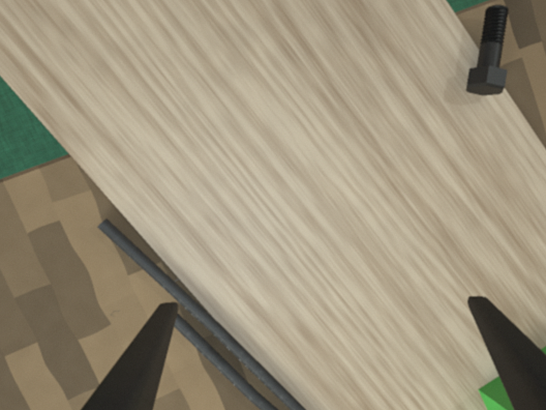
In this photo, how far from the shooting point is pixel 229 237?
0.747 feet

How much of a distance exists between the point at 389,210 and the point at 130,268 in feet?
0.448

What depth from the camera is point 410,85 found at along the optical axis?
24.0cm

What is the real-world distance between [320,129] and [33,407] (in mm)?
194

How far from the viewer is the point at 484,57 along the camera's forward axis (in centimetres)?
23.2

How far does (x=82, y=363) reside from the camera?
0.220 metres

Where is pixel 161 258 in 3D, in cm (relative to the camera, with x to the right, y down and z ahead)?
(-5.4, 2.6, 22.3)

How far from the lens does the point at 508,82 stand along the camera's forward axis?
0.250 m

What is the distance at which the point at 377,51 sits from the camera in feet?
0.776

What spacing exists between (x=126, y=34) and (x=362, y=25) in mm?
118

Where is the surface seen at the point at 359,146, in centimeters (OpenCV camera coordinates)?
(4.6, -3.1, 23.6)

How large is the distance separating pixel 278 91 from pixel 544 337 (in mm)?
210

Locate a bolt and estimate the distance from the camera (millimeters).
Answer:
[490, 55], 231 millimeters

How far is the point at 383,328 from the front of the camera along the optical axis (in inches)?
9.49

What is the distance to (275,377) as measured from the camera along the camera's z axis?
233mm
